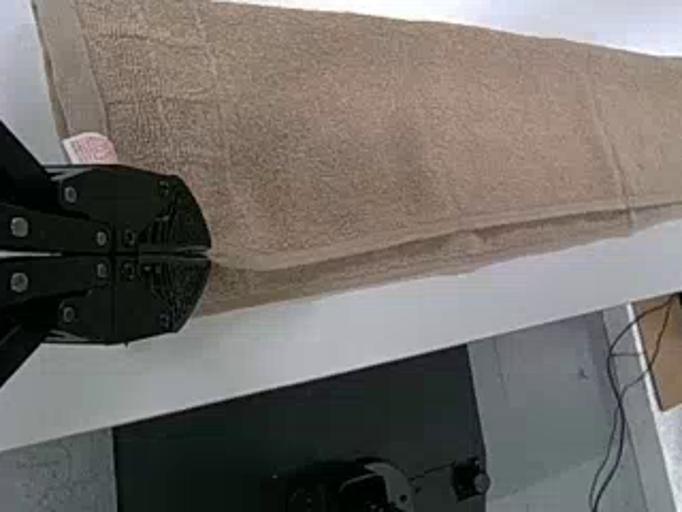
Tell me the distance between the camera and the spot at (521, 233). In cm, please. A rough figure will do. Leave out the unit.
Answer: 33
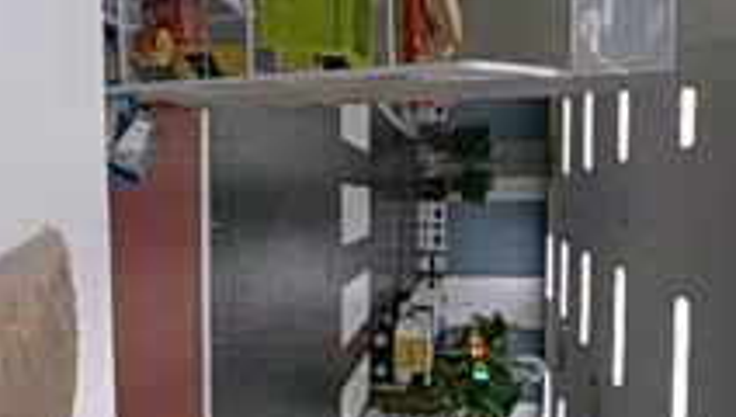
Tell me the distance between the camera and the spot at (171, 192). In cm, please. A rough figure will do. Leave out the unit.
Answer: 277
